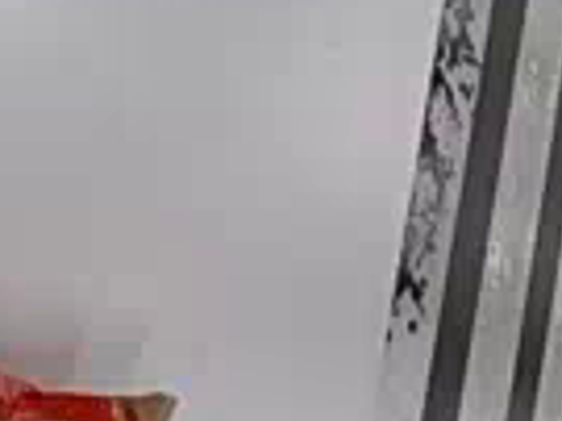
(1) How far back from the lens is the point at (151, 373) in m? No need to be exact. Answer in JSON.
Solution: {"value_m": 0.4}
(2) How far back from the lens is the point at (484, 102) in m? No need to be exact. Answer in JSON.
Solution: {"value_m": 3.0}
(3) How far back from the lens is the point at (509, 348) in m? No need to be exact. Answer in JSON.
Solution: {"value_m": 3.5}
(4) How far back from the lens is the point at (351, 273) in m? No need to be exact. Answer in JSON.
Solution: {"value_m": 0.6}
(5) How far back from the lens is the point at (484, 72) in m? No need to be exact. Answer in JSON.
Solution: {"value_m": 2.9}
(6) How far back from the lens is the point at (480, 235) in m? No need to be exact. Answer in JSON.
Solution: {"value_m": 3.0}
